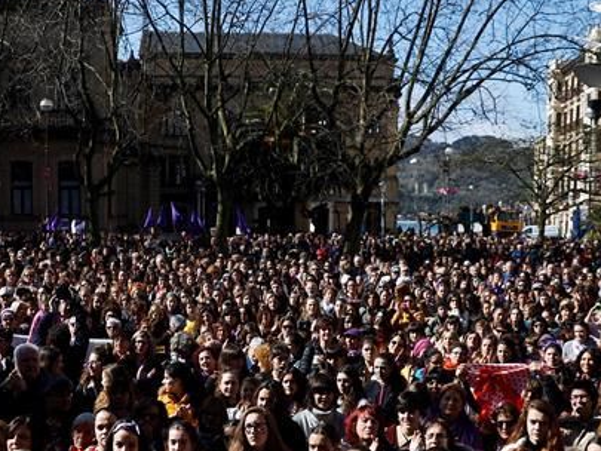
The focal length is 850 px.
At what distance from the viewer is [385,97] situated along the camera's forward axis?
78.2ft

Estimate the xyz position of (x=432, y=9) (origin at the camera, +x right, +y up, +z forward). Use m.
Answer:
(3.51, 5.74, 23.42)

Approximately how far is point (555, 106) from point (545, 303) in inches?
1713

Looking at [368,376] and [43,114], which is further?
[43,114]

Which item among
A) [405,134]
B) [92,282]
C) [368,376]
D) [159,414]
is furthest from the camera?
[405,134]

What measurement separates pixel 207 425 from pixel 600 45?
13.4 m

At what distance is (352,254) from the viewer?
894 inches

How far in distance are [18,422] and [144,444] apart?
0.82 metres

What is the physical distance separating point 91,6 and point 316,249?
1001 cm

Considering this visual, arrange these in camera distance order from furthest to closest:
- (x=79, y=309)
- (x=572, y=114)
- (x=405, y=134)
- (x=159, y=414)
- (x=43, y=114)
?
1. (x=572, y=114)
2. (x=43, y=114)
3. (x=405, y=134)
4. (x=79, y=309)
5. (x=159, y=414)

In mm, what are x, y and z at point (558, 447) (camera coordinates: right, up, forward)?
(1532, -1323, 5035)

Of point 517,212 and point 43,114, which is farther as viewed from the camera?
point 517,212

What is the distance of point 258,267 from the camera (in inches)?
709

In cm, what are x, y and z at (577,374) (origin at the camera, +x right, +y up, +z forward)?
(259, -141, 800)

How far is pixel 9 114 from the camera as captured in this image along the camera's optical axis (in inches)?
1536

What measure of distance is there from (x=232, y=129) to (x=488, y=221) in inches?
1504

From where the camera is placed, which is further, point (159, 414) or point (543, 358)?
point (543, 358)

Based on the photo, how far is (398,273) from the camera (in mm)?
17545

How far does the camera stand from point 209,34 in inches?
966

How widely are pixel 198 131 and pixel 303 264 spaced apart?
97.4ft

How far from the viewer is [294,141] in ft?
92.2

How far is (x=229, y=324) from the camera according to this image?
1020 centimetres

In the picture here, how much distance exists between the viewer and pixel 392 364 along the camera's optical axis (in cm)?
776
